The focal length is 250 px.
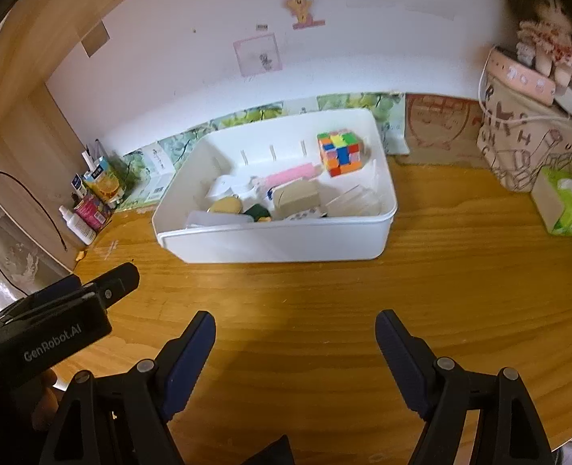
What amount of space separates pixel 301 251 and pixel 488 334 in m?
0.243

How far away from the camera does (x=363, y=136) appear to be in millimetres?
386

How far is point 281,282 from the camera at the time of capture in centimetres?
30.1

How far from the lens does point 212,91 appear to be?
39.5cm

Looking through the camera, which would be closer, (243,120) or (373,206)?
(373,206)

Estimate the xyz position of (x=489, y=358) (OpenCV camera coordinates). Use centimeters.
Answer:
(21.8, 13.2, 17.2)

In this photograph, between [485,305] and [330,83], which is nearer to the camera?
[485,305]

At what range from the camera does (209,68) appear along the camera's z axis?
0.358 metres

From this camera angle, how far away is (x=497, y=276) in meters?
0.222

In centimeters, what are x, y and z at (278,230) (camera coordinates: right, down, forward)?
(-0.8, -0.2, 25.4)

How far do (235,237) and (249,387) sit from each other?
0.555 feet

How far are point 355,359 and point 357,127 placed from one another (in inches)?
13.64

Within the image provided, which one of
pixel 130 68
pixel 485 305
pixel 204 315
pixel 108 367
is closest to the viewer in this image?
pixel 204 315

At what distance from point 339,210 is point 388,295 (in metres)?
0.137

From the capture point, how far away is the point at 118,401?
0.176 feet

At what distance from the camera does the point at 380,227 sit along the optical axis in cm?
23.0

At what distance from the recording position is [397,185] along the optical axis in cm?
35.2

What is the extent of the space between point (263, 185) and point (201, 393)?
1.021 ft

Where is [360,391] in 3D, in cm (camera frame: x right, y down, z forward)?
(7.3, 15.7, 20.1)

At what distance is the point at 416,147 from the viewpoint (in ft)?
1.288

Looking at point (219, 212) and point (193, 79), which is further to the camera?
point (193, 79)

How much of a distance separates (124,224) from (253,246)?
15.97 inches

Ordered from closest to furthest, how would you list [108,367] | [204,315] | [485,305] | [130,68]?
[204,315] < [485,305] < [108,367] < [130,68]
